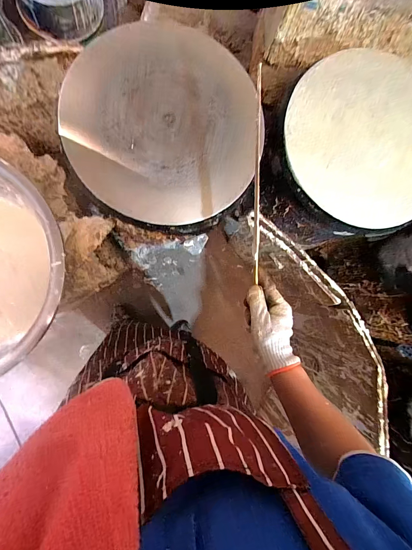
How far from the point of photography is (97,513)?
165mm

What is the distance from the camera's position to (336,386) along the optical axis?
86.0 centimetres

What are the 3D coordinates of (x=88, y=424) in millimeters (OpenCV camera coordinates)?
(-105, 133, 247)

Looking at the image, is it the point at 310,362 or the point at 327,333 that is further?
the point at 310,362

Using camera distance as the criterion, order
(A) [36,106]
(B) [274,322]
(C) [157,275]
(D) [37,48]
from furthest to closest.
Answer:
(C) [157,275] → (A) [36,106] → (D) [37,48] → (B) [274,322]

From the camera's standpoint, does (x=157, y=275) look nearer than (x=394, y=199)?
No

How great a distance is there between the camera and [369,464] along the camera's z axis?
12.61 inches

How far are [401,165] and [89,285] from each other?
0.808 meters

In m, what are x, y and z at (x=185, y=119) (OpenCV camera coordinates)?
(-0.039, -0.295, 0.541)

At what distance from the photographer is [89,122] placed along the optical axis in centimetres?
52.1

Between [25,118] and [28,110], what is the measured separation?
0.170ft

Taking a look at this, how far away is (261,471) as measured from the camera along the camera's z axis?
224 millimetres

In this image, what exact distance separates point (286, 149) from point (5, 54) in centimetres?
70.4

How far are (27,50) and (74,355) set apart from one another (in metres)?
1.130

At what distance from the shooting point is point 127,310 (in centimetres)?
134.4

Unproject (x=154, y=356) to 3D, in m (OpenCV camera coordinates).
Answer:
(-0.086, 0.135, 0.463)

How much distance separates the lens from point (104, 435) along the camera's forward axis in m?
0.228

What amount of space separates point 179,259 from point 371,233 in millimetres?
927

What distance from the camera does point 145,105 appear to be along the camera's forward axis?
1.744 ft

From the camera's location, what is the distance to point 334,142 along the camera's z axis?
594 millimetres

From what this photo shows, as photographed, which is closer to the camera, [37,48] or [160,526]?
[160,526]

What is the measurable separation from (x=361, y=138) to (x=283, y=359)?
508 mm

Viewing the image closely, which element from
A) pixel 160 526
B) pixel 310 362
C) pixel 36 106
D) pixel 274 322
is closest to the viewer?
pixel 160 526
